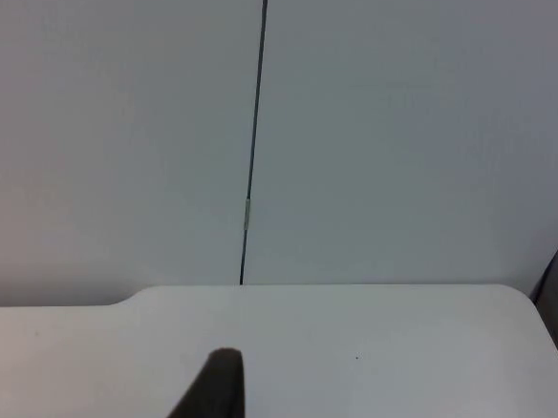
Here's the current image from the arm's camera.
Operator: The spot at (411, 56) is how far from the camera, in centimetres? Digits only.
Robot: 55
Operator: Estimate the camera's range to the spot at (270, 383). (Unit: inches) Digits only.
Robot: 25
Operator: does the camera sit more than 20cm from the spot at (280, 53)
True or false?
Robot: True
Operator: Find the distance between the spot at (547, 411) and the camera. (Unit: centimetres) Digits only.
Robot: 64
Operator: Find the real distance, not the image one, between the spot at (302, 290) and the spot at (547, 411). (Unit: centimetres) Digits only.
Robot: 31
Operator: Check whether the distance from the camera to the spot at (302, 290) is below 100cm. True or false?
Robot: True
